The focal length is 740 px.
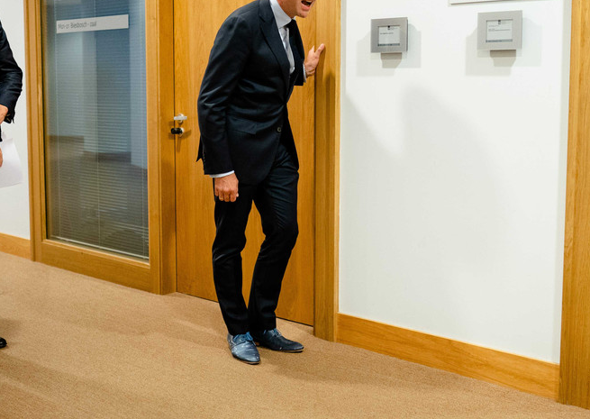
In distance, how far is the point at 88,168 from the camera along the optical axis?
15.2 feet

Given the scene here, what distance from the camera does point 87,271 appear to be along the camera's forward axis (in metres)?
4.61

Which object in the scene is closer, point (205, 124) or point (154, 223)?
point (205, 124)

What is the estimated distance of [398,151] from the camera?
3.02m

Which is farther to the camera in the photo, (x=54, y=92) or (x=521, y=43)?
(x=54, y=92)

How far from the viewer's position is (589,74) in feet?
7.79

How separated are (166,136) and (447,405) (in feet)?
7.27

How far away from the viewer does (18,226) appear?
17.1 ft

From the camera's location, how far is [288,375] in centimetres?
295

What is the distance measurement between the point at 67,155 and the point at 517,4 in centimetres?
315

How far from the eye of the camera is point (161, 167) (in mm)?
4098

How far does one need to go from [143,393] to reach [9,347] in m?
0.86

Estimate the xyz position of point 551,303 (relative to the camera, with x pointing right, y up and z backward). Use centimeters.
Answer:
(93, -34, -262)

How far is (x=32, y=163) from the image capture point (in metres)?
4.89

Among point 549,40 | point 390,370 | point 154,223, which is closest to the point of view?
point 549,40

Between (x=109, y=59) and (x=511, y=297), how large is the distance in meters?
2.78

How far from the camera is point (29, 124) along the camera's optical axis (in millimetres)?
4894

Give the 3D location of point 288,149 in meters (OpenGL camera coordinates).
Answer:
(-0.02, 0.27, -3.24)

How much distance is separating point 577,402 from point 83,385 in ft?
5.98

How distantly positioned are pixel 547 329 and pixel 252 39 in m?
1.60

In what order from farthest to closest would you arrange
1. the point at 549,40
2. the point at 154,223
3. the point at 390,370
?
the point at 154,223, the point at 390,370, the point at 549,40

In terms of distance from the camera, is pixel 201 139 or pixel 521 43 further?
pixel 201 139

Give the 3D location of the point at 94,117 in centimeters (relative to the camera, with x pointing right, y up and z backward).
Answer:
(-119, 56, -454)
